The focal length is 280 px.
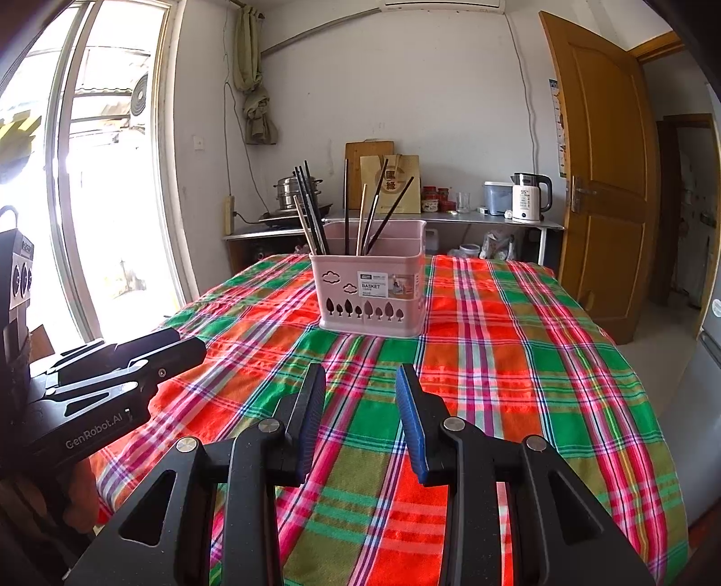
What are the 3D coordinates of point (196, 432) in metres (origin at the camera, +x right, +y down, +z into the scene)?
(-0.162, 0.130, 0.221)

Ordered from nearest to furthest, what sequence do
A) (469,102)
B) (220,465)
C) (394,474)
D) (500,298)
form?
(220,465) < (394,474) < (500,298) < (469,102)

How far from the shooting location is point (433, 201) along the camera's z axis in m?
1.449

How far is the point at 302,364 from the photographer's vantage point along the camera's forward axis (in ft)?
1.064

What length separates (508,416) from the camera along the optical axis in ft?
0.712

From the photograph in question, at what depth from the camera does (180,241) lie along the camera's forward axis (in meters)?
1.255

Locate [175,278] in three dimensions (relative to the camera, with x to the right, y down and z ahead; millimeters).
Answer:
(-1030, -135, 1313)

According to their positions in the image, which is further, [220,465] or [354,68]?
[354,68]

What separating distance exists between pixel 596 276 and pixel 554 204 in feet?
1.811

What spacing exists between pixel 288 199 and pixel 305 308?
1.212 metres

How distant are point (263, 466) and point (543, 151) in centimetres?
193.0

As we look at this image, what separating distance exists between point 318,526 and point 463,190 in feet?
5.662

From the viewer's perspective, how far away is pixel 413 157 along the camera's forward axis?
50.15 inches

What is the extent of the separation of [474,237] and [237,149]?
1595 mm

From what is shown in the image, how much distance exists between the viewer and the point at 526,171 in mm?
1336

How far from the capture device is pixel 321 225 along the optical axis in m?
0.383

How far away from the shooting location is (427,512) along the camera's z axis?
15.0 cm

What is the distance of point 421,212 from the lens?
1437mm

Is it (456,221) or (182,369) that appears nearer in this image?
(182,369)

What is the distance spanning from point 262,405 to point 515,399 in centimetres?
25.8

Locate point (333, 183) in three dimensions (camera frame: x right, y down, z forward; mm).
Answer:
(-164, -779, 1697)

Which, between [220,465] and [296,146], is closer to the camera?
[220,465]

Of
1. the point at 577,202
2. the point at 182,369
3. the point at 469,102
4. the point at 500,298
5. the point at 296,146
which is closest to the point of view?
the point at 182,369
